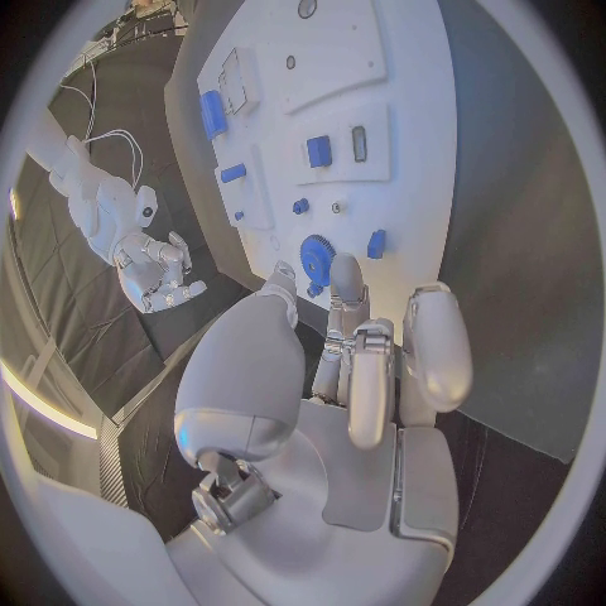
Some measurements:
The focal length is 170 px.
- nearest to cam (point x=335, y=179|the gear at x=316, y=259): point x=335, y=179
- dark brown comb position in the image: No dark brown comb in view
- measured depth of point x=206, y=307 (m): 1.275
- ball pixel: No ball in view
